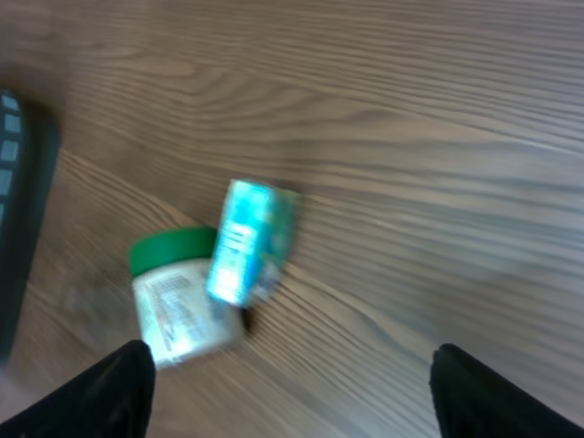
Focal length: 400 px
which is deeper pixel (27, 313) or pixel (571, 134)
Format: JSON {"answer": "pixel (27, 313)"}
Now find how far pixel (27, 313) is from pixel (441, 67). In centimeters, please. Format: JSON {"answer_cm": 51.0}
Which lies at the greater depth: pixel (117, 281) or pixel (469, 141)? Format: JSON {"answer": "pixel (117, 281)"}
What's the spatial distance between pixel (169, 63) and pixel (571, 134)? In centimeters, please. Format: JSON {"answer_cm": 31.9}
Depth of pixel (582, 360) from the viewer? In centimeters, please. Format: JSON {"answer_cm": 18.9}
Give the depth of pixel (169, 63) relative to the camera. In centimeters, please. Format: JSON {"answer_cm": 36.1}
